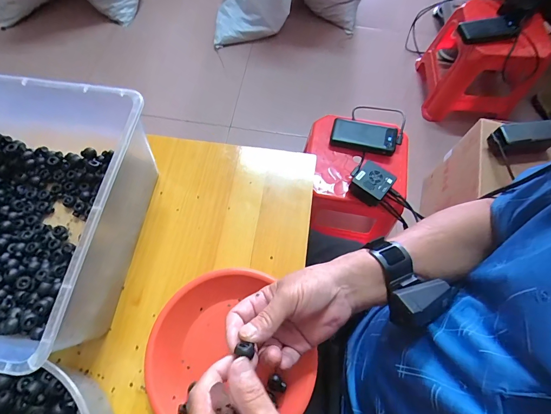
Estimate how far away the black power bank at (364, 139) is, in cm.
77.6
